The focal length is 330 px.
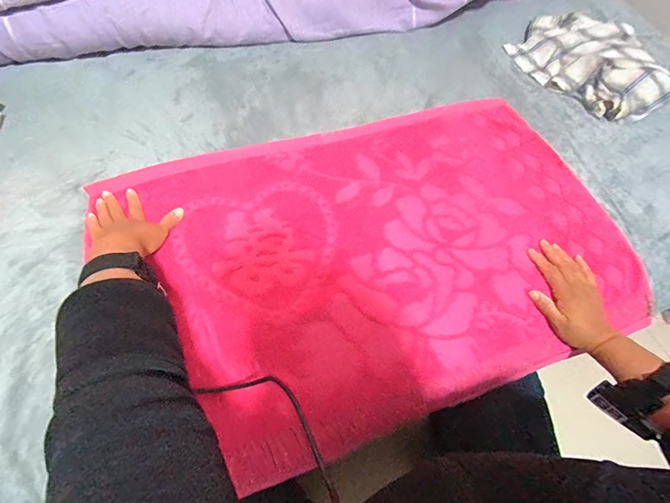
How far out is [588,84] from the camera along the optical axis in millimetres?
645

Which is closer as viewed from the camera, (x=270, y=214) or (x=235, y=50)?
(x=270, y=214)

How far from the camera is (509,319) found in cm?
44.8

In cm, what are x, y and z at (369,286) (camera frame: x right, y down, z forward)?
(4.6, 4.8, 44.0)

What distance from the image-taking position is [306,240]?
474mm

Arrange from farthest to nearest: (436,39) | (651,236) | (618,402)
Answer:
(436,39) → (651,236) → (618,402)

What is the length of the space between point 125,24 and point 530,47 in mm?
791

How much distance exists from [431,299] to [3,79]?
0.802m

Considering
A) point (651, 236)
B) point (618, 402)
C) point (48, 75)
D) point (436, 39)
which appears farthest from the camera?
point (436, 39)

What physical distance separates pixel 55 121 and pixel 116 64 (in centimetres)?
16.0

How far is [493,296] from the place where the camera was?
452 mm

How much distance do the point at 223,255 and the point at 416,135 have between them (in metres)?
0.382

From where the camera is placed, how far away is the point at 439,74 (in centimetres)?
67.2

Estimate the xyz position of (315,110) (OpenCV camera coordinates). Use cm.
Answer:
(-3.6, -25.5, 60.2)

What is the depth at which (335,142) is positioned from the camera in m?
0.557

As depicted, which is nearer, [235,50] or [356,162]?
[356,162]

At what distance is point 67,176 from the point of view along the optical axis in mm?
488

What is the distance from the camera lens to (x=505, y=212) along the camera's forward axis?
20.29 inches

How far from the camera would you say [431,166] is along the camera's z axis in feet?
1.805

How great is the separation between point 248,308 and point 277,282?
1.97 inches

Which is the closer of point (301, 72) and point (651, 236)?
point (651, 236)

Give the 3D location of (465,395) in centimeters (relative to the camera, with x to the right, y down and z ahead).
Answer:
(16.5, 18.3, 41.8)

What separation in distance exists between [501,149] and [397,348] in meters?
0.393
